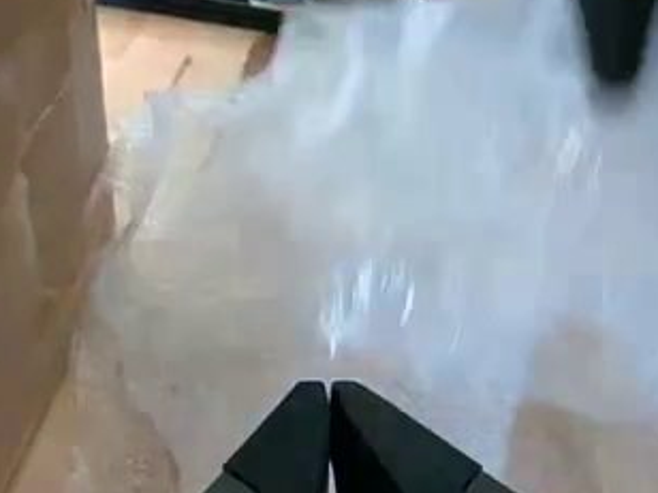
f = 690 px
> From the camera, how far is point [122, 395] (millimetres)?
316 mm
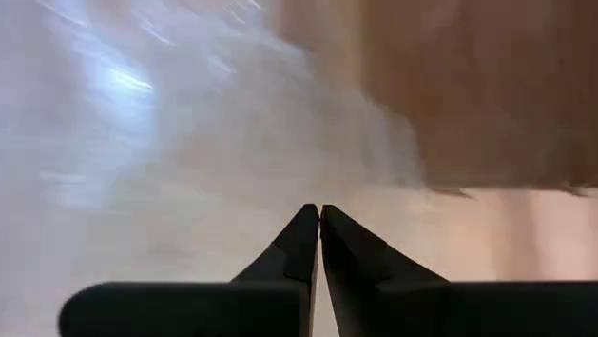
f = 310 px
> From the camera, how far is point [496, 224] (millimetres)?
239 mm
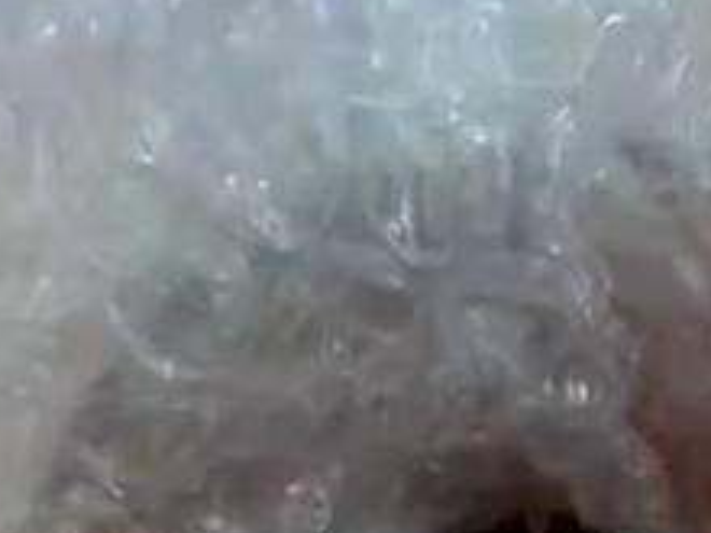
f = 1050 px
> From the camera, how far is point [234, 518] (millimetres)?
118 mm
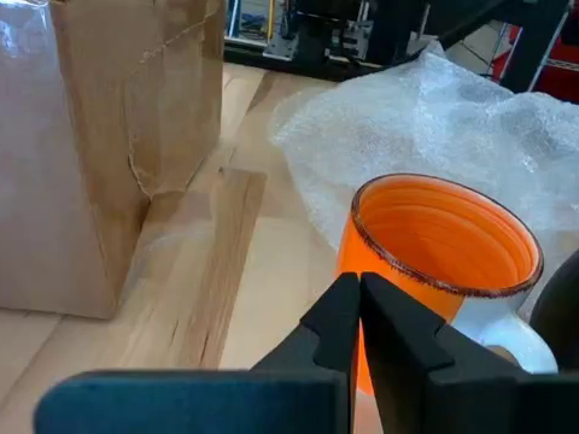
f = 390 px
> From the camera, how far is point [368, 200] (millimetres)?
184 mm
